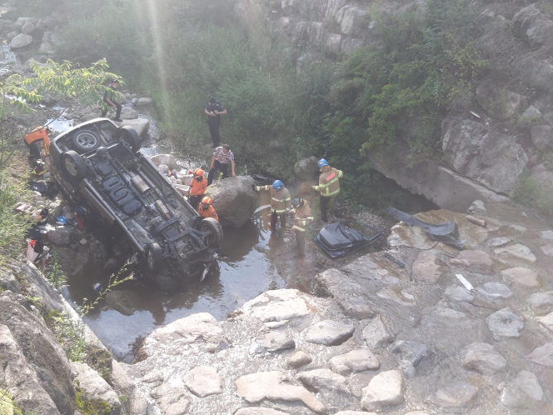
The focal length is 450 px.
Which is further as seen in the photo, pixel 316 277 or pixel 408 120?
pixel 408 120

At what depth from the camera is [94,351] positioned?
3.99 m

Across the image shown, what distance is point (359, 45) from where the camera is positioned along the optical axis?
10.9 m

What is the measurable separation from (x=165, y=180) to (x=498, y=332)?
5.39 metres

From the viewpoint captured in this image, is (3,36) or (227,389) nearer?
(227,389)

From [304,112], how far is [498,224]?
5.29m

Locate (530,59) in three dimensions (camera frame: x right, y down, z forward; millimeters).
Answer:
(4280, -2506, 7885)

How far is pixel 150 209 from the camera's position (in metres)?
7.18

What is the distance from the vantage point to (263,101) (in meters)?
11.4

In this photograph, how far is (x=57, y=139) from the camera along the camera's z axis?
7608 millimetres

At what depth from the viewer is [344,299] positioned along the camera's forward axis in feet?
20.1

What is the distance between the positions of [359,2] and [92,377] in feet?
35.5

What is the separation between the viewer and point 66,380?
2.89m

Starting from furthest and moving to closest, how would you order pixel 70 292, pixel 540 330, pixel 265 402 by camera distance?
pixel 70 292
pixel 540 330
pixel 265 402

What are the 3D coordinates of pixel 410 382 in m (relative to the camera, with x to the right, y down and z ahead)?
(1.38, 1.82, 4.80)

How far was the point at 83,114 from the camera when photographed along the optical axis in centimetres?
1272

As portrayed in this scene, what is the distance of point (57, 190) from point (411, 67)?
742 cm

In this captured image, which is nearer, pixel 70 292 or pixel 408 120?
pixel 70 292

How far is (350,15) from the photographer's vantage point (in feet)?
36.6

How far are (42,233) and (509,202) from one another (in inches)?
312

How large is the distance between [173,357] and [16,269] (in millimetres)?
2053

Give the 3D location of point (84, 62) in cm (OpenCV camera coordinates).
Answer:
(-681, -516, 1524)

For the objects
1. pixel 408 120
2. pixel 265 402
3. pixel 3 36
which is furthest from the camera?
pixel 3 36
